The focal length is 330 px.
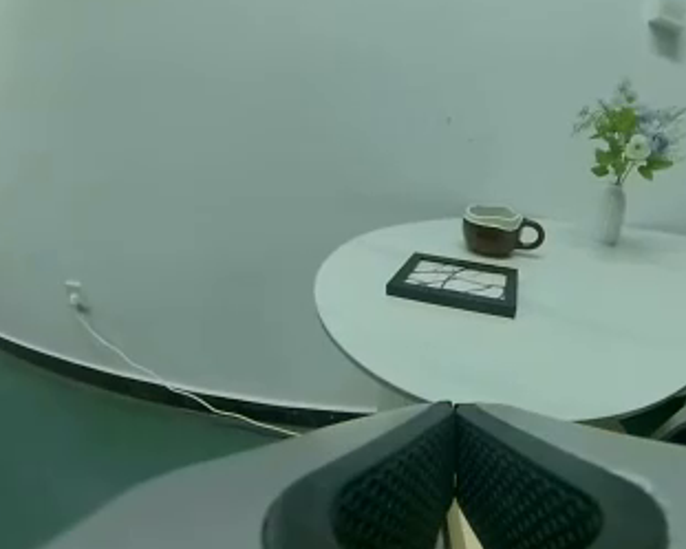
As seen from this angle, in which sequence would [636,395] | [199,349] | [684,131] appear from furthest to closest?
[199,349] > [684,131] > [636,395]

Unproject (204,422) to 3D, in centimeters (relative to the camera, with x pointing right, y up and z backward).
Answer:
(-50.8, -51.7, -117.4)

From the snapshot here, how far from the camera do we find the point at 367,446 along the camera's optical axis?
82 mm

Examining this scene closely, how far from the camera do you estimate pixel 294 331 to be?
3.215ft

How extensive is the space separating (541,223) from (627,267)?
0.267m

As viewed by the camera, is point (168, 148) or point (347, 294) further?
point (168, 148)

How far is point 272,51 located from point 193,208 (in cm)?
43.8

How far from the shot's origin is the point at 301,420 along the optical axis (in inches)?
44.39

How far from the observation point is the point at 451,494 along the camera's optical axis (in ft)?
0.329

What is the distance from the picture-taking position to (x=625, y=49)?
0.492m

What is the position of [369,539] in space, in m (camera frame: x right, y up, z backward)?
(0.002, -0.064, -0.071)

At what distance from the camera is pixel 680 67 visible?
0.458 meters

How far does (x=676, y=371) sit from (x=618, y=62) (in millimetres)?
752

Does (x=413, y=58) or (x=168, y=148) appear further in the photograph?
(x=168, y=148)

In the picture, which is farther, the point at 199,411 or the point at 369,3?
the point at 199,411

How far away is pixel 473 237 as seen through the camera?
1.615 ft

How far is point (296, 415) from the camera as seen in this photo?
112.2 centimetres

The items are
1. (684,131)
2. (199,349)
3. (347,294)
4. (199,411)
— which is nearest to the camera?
(347,294)

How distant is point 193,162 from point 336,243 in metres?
0.420

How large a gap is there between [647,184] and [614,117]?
0.377 metres

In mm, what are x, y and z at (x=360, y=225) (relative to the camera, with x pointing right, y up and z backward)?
(40, 117, -809)

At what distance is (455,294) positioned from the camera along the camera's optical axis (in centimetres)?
36.7

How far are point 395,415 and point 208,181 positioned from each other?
869 millimetres
